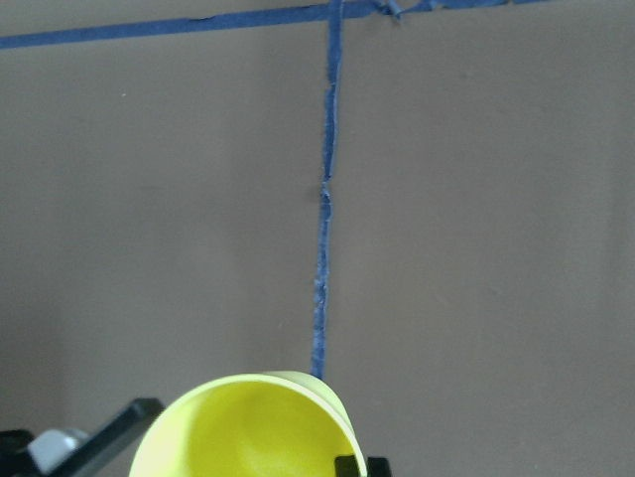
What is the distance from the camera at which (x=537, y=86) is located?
253 mm

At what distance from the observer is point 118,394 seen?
1.237 feet

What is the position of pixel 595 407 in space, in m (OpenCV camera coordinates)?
(0.157, 0.097, 0.260)

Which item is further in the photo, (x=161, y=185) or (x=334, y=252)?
(x=161, y=185)

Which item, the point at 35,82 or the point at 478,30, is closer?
the point at 478,30

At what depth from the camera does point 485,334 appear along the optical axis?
0.276 metres

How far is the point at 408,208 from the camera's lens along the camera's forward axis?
0.929 feet

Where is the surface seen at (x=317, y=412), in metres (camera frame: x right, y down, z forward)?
(0.000, 0.074, 0.194)

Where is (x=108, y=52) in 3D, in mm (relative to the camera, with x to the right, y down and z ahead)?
(-159, -140, 346)

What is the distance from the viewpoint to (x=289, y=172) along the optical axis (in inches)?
12.08

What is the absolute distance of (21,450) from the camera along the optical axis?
19.8 cm

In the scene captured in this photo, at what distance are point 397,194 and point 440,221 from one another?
0.031m

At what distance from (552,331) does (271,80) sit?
0.232 meters

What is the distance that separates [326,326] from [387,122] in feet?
0.454

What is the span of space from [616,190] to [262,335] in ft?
0.773

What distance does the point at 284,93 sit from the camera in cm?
30.3

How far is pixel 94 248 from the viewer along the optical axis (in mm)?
370

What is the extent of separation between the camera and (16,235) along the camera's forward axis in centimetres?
39.8

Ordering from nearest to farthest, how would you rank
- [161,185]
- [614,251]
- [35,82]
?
[614,251] → [161,185] → [35,82]

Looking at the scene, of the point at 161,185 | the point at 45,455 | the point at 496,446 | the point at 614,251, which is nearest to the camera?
the point at 45,455

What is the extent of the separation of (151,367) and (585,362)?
0.304 m

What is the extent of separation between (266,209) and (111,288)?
15.3 cm

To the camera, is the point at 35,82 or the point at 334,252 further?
the point at 35,82
